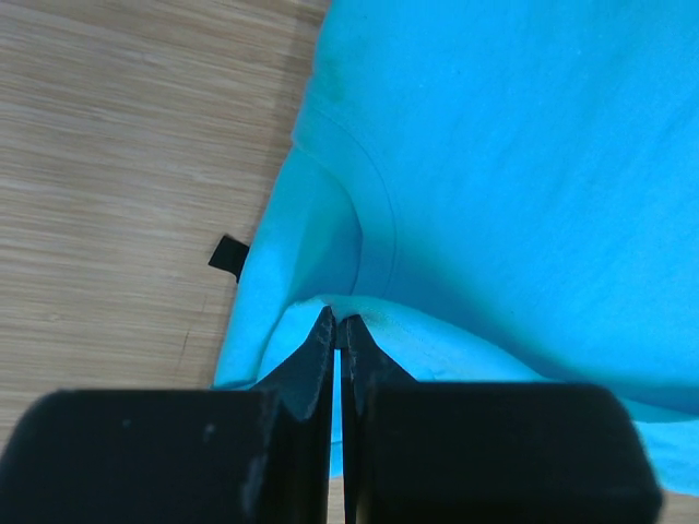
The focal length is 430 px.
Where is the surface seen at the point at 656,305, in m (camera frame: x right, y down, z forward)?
(0.183, 0.024, 0.254)

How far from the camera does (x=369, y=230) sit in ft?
0.662

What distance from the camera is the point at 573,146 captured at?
0.198m

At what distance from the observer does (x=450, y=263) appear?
0.721ft

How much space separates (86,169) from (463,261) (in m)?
0.177

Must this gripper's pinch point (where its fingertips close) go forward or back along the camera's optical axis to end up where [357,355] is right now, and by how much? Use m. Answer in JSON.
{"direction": "back", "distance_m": 0.049}

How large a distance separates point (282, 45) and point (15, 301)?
17.1 centimetres

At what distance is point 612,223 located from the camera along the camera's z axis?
0.726 feet

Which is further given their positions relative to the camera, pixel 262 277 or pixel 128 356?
pixel 128 356

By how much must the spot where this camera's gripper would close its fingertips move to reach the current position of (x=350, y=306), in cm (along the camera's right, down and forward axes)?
(0.3, 0.2, 5.7)

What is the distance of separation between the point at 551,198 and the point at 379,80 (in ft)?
0.339

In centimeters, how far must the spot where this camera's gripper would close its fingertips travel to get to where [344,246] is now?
6.0

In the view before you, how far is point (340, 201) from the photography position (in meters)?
0.192

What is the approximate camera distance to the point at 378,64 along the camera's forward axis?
0.555 feet

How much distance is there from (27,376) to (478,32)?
27.1 cm

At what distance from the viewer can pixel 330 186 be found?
7.38 inches

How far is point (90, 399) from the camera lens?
1.31 inches

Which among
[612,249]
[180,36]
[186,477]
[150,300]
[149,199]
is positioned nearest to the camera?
[186,477]

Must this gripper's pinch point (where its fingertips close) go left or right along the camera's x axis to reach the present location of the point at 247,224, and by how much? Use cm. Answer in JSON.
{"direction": "left", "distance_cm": 4.4}

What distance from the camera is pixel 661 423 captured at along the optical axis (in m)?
0.293

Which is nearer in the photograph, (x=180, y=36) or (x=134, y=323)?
(x=180, y=36)

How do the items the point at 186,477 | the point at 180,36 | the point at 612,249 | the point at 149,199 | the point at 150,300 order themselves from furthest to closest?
1. the point at 612,249
2. the point at 150,300
3. the point at 149,199
4. the point at 180,36
5. the point at 186,477

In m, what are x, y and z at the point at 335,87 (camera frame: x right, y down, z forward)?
(-0.006, -0.071, 0.171)

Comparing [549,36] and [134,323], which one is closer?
[549,36]

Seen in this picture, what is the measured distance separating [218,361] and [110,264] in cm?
7.1

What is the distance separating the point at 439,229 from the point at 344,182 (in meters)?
0.054

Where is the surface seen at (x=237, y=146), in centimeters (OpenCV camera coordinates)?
(-4.7, -4.9, 18.0)
